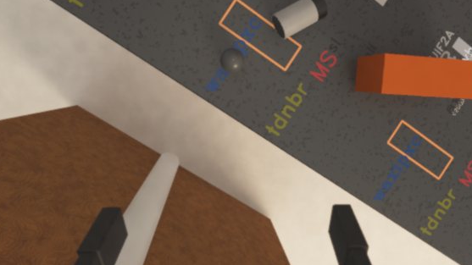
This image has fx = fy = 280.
Does the battery lie on the left-hand or right-hand side of the gripper?
right
Using the camera on my hand, how far up or down is the point at 58,3 from where I point, in cm?
up 7.4
Along the gripper's pointing direction, how far is the fingertip plane from the ball, in cm? Number only.
22.2
